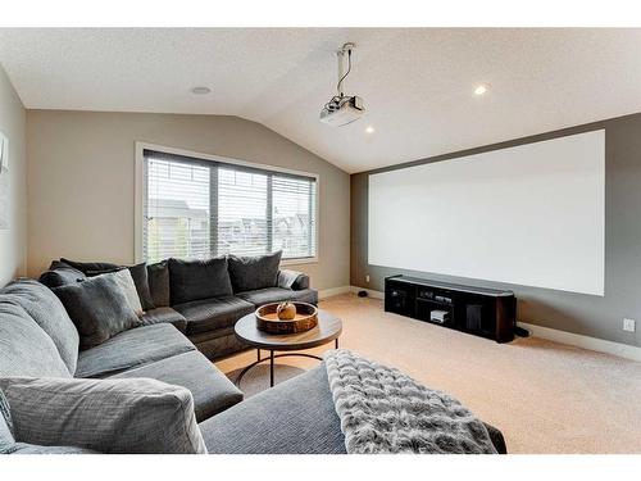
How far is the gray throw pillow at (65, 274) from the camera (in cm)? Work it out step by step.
Edges: (39, 280), (80, 271)
True size: about 31.0 cm
Size in pixels = sqrt((80 - 39)^2 + (280 - 271)^2) = 42 px
Focal length: about 290 px
Depth = focal length * true size / size in pixels = 290 * 31.0 / 42 = 214.0 cm
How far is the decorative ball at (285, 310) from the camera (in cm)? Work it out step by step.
Edges: (276, 310), (296, 310)
True size: about 14.8 cm
Size in pixels = 296 - 276 = 20 px
Depth = focal length * true size / size in pixels = 290 * 14.8 / 20 = 214.6 cm
